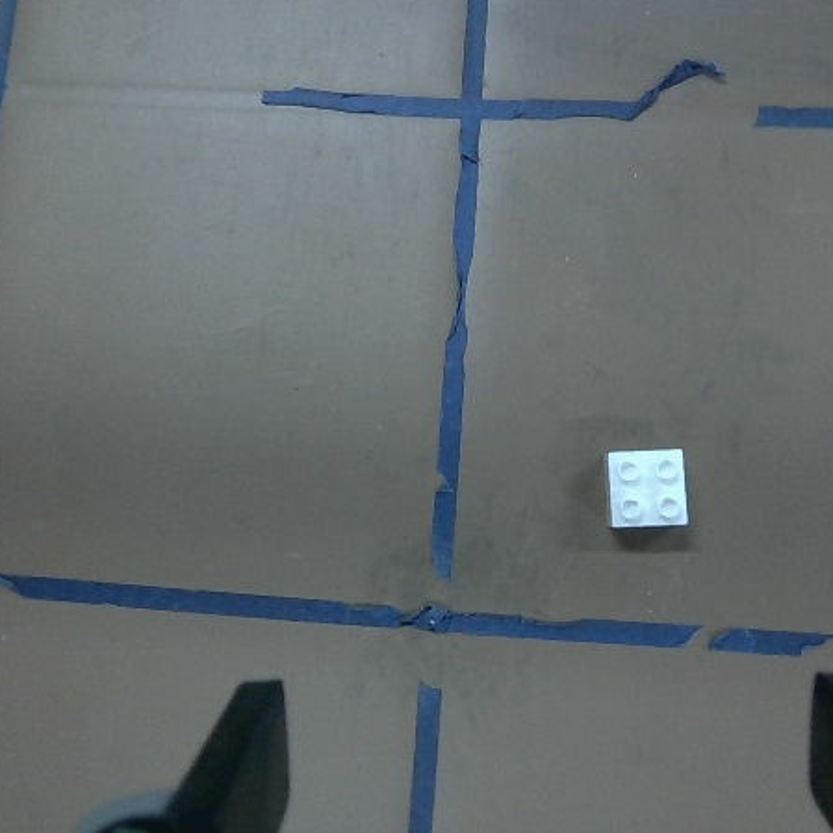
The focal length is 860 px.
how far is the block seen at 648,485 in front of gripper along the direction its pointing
about 20.4 centimetres
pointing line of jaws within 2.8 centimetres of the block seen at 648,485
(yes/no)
no
